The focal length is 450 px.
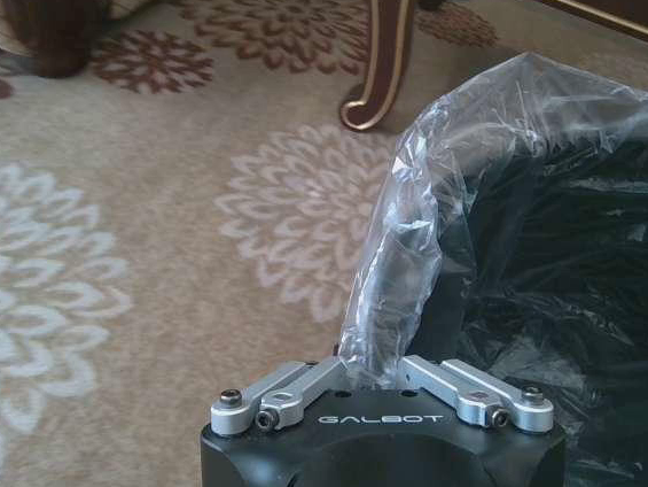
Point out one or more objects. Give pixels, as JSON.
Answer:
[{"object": "clear bag liner", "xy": [414, 242]}]

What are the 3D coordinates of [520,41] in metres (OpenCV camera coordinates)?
(0.564, -0.579, 1.271)

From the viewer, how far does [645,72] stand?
1314mm

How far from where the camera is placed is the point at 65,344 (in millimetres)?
489

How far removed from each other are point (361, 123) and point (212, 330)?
47.6cm

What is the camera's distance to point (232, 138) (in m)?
0.754

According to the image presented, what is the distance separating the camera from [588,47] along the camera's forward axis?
135.6cm

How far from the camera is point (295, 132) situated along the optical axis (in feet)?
2.612

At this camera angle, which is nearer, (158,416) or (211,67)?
(158,416)

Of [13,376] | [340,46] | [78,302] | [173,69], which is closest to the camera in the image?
[13,376]

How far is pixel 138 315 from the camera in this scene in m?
0.525

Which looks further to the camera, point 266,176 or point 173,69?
point 173,69

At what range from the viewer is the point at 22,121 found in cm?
68.5

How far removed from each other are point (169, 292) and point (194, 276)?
0.120 feet

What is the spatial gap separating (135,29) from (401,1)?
550 millimetres

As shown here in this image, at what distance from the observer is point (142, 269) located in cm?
56.4

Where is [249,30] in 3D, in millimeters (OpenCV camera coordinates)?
(-162, -464, 992)

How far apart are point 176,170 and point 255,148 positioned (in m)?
0.135
